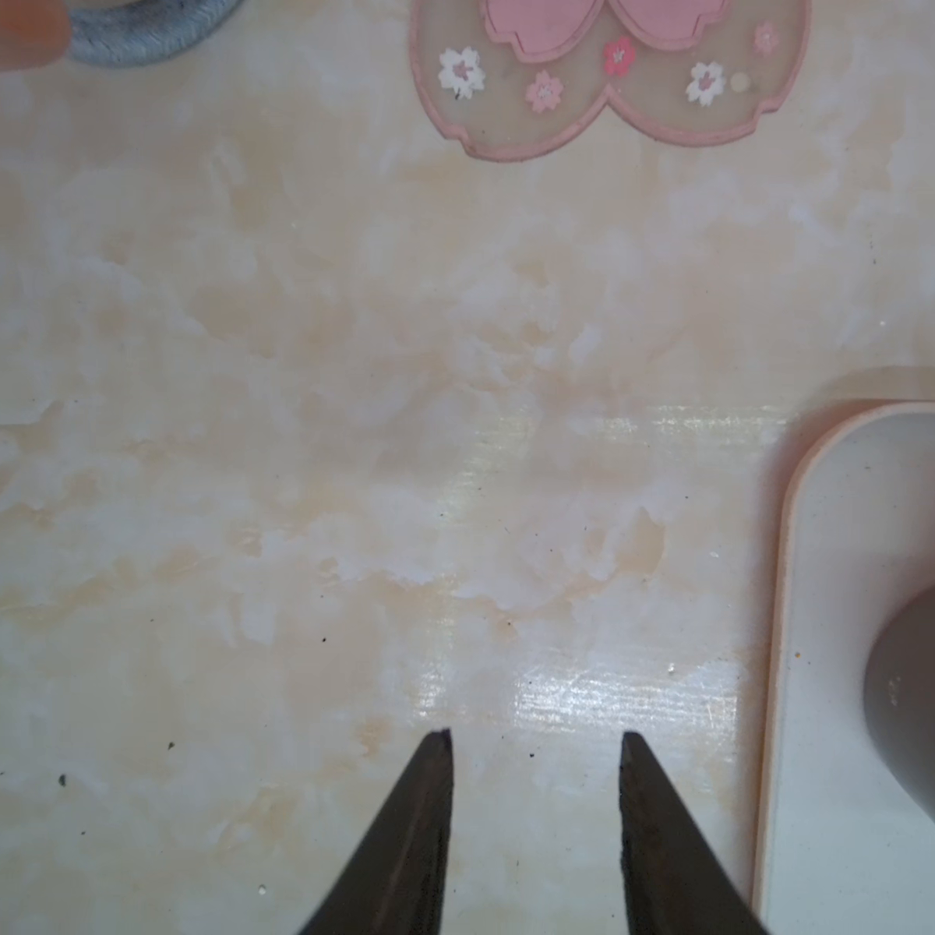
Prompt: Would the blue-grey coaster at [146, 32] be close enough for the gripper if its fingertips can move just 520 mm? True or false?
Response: true

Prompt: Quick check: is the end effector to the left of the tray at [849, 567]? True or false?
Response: true

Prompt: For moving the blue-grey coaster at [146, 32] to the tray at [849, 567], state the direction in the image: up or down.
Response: down

